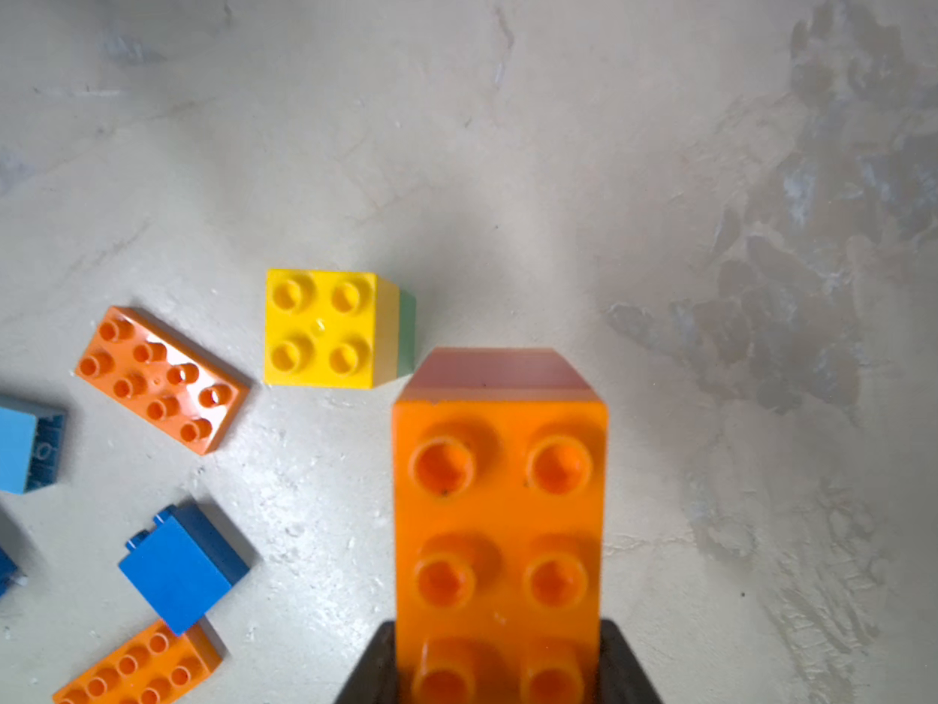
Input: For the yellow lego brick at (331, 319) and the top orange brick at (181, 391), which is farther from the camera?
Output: the top orange brick
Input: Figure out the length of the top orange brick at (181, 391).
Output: approx. 64 mm
